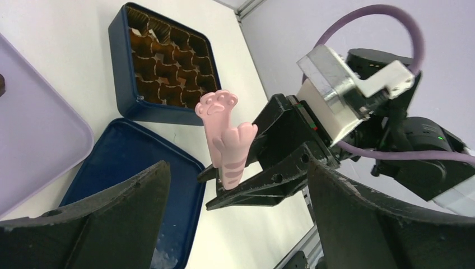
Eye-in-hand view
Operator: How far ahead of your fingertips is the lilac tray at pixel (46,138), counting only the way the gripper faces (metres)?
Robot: ~0.100 meters.
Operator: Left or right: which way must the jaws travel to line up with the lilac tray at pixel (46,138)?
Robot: Left.
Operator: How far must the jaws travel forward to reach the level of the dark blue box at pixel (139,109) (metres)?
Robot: ~0.173 meters.
